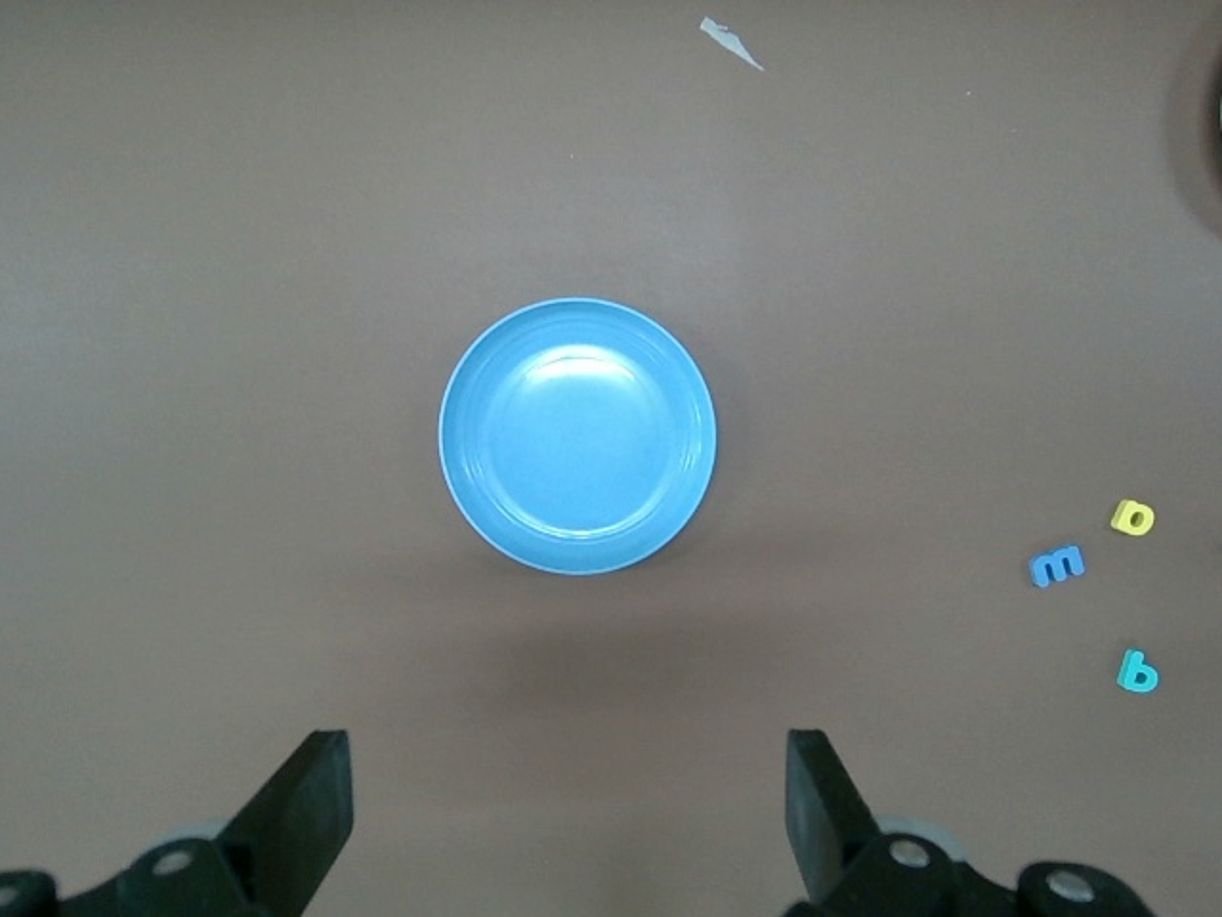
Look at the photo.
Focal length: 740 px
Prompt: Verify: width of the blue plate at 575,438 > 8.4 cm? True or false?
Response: True.

